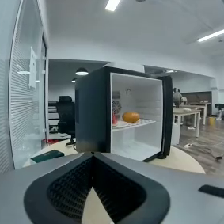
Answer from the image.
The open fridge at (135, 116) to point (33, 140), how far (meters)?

1.38 meters

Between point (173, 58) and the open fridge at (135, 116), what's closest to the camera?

The open fridge at (135, 116)

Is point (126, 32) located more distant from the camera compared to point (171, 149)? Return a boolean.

True

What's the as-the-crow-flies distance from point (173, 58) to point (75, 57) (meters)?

3.57 meters

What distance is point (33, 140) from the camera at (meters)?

1.36 meters

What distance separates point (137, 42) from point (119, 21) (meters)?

0.89 meters

